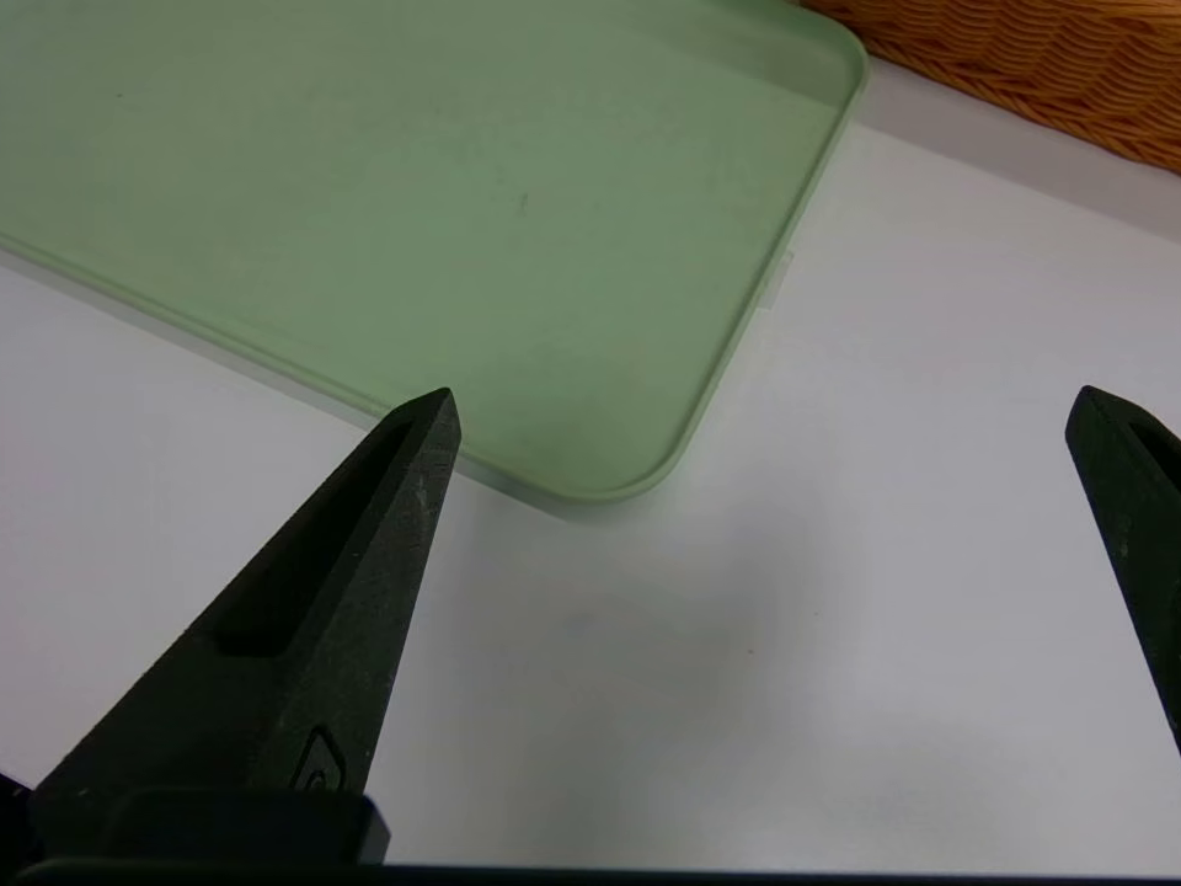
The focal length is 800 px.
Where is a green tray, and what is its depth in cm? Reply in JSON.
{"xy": [389, 186], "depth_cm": 32.8}
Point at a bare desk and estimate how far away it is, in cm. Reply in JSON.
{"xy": [882, 592], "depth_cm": 27.2}
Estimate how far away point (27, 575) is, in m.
0.257
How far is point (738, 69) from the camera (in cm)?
36.9
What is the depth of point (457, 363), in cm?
29.6
